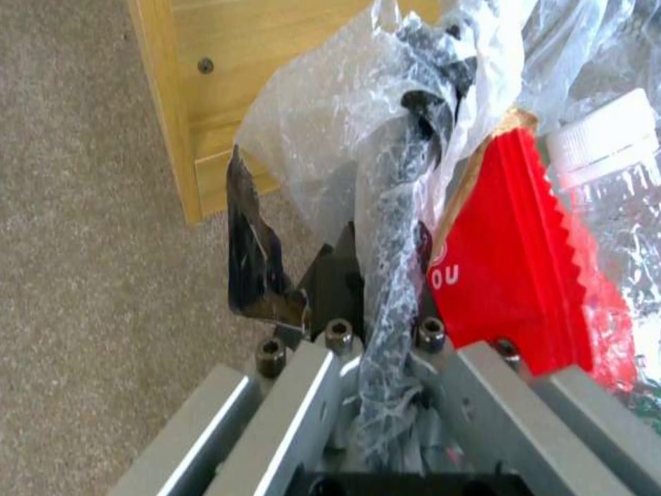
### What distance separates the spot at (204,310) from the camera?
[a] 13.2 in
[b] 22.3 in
[a]

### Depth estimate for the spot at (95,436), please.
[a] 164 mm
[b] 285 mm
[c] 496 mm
[b]

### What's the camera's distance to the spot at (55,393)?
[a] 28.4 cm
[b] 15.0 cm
[a]

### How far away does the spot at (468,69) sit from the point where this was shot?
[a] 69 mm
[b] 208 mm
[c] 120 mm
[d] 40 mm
[c]

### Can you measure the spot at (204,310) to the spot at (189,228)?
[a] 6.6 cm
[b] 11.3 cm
[a]

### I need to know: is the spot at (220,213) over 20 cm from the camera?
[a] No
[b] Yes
[b]

